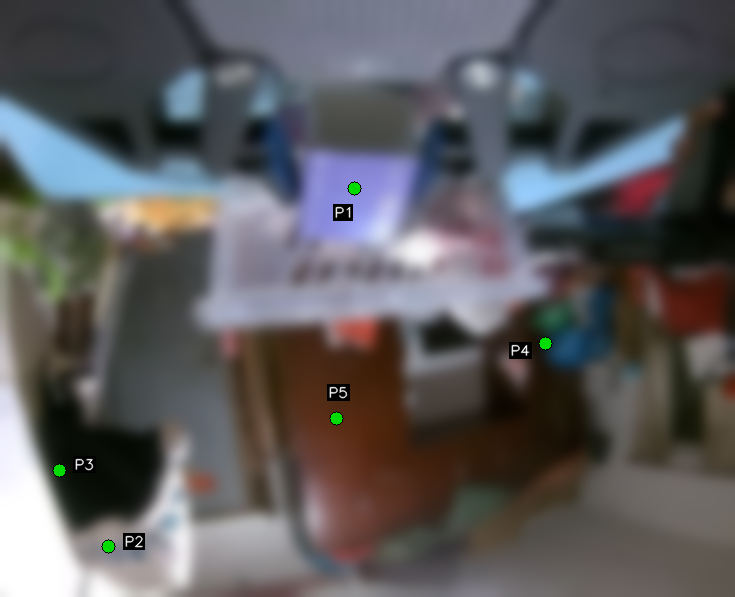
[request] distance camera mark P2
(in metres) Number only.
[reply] 1.01
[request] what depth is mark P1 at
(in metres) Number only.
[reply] 0.12
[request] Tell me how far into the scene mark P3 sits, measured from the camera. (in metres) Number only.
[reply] 0.93
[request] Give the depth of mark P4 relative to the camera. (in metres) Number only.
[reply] 3.34
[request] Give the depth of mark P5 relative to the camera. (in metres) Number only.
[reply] 2.52
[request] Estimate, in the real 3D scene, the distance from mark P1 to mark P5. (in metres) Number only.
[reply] 2.53
